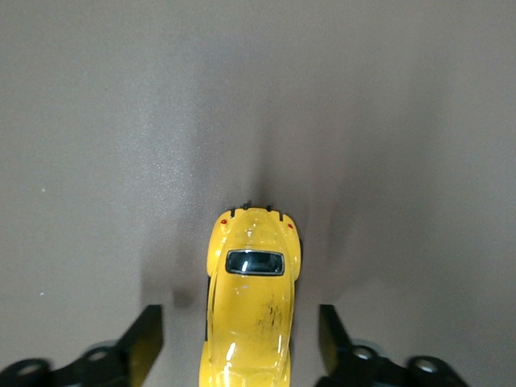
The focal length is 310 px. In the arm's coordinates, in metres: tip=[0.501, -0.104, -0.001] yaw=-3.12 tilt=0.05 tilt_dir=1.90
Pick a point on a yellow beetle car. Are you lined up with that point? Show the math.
Yellow beetle car: at (251, 306)
Where the gripper would land: (240, 315)
Offset right in the picture ≈ 0.006 m
Offset up in the picture ≈ 0.018 m
Picture right, in the arm's axes = (cos(yaw), sin(yaw)) = (cos(-3.12), sin(-3.12)) = (-1.000, -0.022)
Picture up, in the arm's axes = (-sin(yaw), cos(yaw)) = (0.022, -1.000)
Move = offset right · picture right + offset up · picture up = 0.006 · (-1.000, -0.022) + 0.018 · (0.022, -1.000) = (-0.006, -0.018) m
New position = tip + move = (0.501, -0.104) + (-0.006, -0.018) = (0.495, -0.122) m
Length of the move = √((-0.006)² + (-0.018)²) = 0.019 m
Lined up (within 0.02 m)? 0.019 < 0.02, so yes
